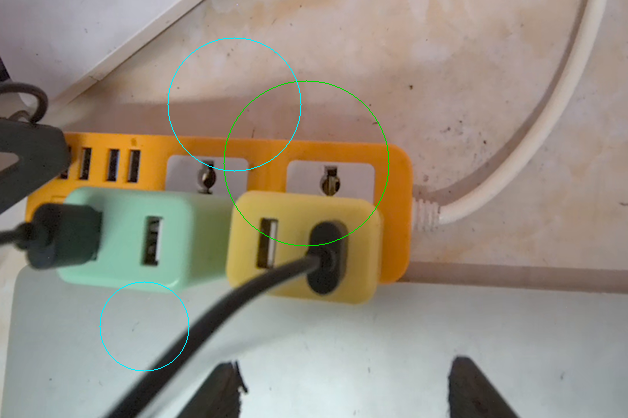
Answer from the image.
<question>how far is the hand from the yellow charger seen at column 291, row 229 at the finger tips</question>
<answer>About 40 millimeters.</answer>
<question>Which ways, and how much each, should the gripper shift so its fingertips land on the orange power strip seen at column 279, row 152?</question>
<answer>Left by 24 millimeters, then up by 26 millimeters, then forward by 79 millimeters.</answer>
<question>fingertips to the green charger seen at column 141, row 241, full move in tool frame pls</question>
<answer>Left by 56 millimeters, then up by 24 millimeters, then forward by 26 millimeters.</answer>
